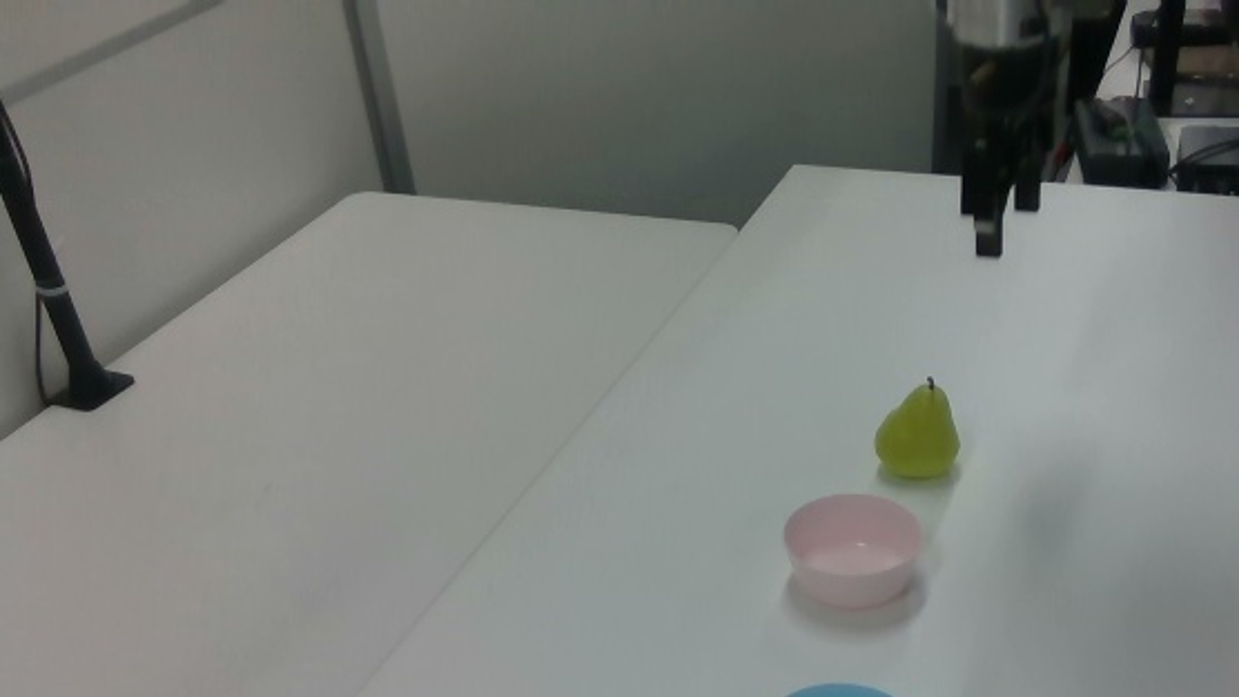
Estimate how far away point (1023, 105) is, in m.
1.06
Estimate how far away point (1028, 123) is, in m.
1.11
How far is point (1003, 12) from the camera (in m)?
1.01
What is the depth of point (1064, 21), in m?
1.03
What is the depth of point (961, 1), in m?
1.03
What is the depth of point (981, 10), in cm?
101.9
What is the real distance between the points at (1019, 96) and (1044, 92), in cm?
2.2
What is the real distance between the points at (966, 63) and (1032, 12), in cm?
7.0
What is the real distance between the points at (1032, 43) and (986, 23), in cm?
3.9
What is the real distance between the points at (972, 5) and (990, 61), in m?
0.05
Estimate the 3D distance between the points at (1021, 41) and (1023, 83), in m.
0.04
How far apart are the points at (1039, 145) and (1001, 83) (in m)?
0.10
